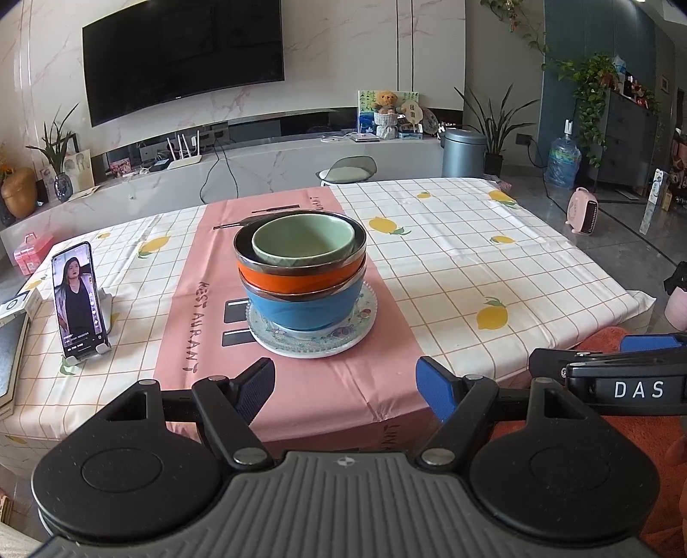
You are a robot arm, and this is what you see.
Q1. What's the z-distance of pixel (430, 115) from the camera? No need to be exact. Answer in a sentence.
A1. Pixel (430, 115) is at a depth of 174 cm.

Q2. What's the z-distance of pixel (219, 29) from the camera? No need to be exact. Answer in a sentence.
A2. Pixel (219, 29) is at a depth of 117 cm.

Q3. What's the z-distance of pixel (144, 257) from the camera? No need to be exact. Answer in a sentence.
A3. Pixel (144, 257) is at a depth of 50 cm.

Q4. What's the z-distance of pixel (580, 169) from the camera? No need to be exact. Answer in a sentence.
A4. Pixel (580, 169) is at a depth of 203 cm.

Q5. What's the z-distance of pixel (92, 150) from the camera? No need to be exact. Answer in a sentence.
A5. Pixel (92, 150) is at a depth of 140 cm.

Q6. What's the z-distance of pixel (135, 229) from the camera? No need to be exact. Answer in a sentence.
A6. Pixel (135, 229) is at a depth of 60 cm.

